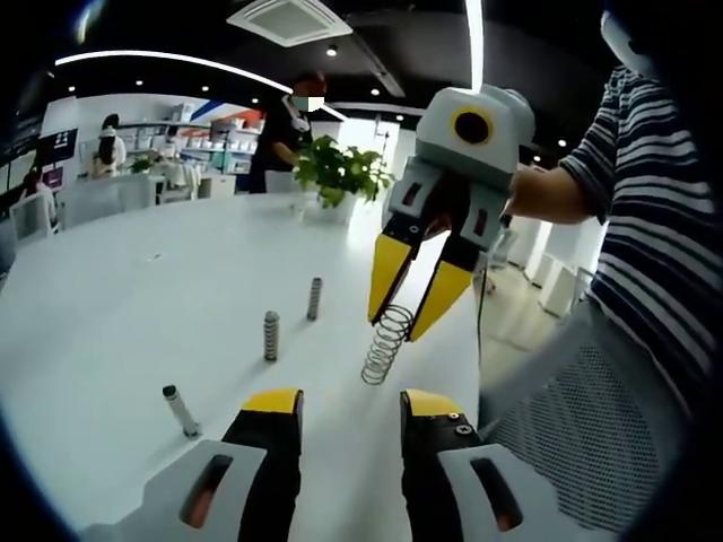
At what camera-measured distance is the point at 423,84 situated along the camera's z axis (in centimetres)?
319.2

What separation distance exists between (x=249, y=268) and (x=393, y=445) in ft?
1.202

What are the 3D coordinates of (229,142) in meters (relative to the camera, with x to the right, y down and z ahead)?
(-2.137, -2.272, 3.064)

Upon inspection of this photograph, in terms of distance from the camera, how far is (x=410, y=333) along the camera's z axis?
0.378ft

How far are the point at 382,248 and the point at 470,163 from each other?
0.096 meters

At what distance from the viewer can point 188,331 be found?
8.78 inches

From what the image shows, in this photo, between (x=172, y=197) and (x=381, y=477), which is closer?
(x=381, y=477)

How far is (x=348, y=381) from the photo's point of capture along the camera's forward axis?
0.741 feet

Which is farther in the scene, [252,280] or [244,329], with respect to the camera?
[252,280]

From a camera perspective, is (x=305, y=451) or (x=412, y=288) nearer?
(x=305, y=451)

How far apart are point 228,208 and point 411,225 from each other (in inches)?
35.79

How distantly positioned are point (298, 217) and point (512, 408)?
818mm

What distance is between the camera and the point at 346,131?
16.465 feet

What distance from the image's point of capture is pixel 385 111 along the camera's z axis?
4.494 m

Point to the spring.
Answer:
[386,344]

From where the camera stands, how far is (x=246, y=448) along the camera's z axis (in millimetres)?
55

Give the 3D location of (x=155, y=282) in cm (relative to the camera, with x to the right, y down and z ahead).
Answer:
(-32.8, 0.5, 28.2)

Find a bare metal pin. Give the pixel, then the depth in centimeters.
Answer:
(180,408), 10.7 centimeters

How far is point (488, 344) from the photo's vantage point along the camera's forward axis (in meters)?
1.881
